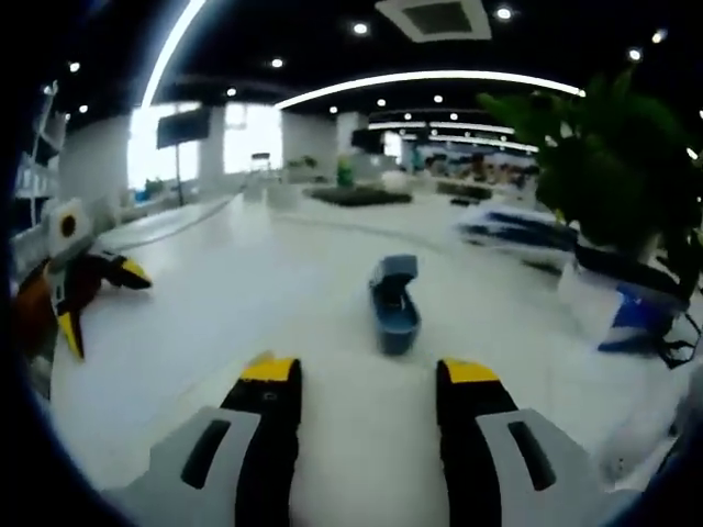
Comparing the surface at <484, 317> with the surface at <265, 135>, the object at greater depth is the surface at <265, 135>.
The scene depth at the surface at <179, 366> is 10 cm.
The depth gap between the surface at <392, 321> and the farther surface at <561, 299> is 3 cm.
Looking at the surface at <194, 183> and the surface at <420, 142>, the one further back is the surface at <420, 142>.
The actual distance between the surface at <420, 142> and the surface at <265, 135> is close to 339 cm.
